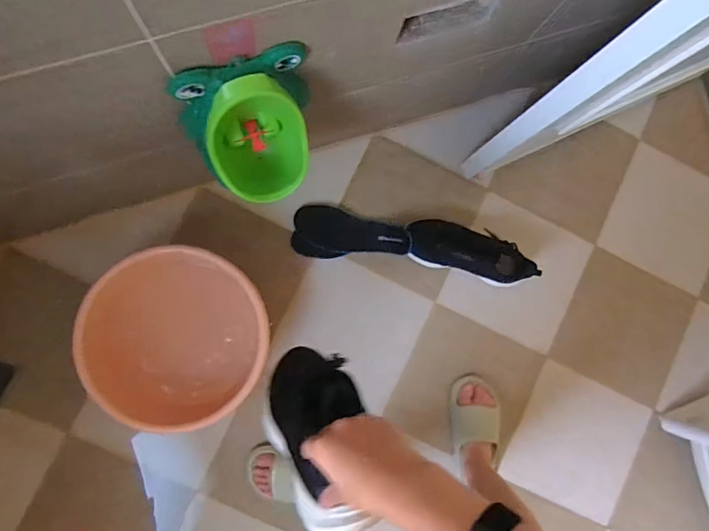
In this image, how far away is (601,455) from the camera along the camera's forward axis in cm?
106.6

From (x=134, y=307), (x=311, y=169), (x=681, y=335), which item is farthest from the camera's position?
(x=681, y=335)

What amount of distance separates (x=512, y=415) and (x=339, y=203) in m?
0.636

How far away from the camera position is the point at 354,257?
3.526ft

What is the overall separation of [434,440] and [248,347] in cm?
49.1

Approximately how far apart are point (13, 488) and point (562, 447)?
1.254 m

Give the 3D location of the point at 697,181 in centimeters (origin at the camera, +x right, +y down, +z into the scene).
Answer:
(83.1, -20.3, 111.9)

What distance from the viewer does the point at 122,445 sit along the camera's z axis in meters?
1.010

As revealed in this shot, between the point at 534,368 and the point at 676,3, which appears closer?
the point at 676,3

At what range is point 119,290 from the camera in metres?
0.864

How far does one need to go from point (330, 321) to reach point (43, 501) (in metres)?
0.679

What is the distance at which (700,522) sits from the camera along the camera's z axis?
1.091 metres

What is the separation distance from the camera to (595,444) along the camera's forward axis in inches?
41.95

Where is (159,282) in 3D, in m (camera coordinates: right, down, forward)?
(-0.386, 0.033, 0.913)

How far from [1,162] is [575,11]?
118.2 cm

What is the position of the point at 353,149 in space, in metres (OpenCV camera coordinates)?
(-0.002, -0.258, 1.028)

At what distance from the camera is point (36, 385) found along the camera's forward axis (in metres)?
1.105

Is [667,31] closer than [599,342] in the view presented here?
Yes

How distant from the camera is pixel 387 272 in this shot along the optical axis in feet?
3.573

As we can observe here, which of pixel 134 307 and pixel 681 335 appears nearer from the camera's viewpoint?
pixel 134 307

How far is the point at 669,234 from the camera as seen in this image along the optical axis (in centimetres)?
119.1

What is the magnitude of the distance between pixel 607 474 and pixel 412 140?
88.9 centimetres

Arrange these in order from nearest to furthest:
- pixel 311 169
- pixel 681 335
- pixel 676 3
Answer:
pixel 676 3
pixel 311 169
pixel 681 335
